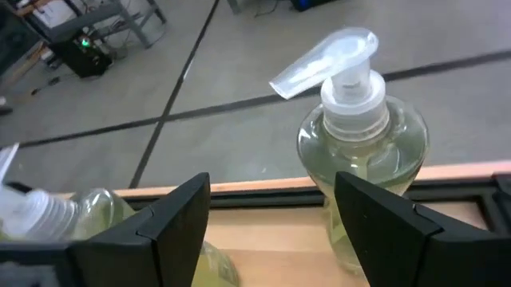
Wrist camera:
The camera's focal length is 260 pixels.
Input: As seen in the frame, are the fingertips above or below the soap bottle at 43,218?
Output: Above
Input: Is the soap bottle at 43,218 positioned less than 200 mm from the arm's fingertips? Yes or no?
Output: Yes
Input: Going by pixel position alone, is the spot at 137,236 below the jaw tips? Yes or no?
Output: Yes
